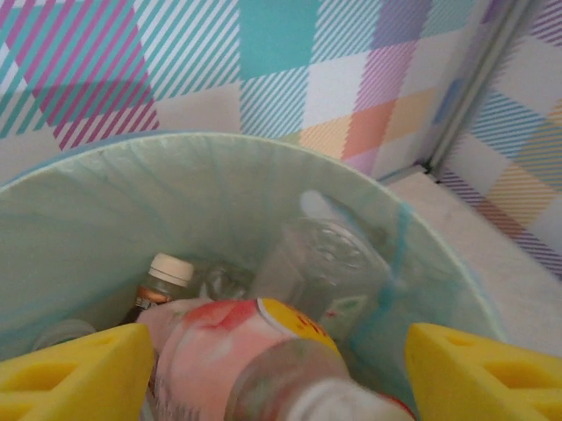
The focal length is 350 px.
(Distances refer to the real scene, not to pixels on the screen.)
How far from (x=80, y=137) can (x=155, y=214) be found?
132 millimetres

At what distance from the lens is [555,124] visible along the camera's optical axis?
510mm

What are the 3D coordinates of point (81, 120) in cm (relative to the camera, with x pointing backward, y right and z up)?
(-28.8, -16.4, 7.7)

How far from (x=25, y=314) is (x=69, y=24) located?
19.5cm

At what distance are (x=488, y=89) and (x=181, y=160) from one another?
0.568m

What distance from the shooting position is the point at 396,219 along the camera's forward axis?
184mm

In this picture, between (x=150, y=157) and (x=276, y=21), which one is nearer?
(x=150, y=157)

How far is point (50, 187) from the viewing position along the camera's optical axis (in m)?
0.183

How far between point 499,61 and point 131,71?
0.541m

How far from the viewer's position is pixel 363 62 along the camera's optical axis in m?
0.420

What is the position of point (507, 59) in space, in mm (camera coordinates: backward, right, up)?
(-530, 359, 237)

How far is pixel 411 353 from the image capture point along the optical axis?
90mm

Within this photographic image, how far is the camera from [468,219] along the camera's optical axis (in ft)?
1.938

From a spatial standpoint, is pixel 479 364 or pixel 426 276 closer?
pixel 479 364

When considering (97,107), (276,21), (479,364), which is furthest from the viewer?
(276,21)

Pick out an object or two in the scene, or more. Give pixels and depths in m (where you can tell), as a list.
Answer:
- pink-red label (228,343)
- white cap (172,267): 0.248 m
- clear bottle (316,260)
- bin (219,193): 0.236 m

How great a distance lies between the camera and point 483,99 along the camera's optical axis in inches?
22.93

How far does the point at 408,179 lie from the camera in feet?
2.120
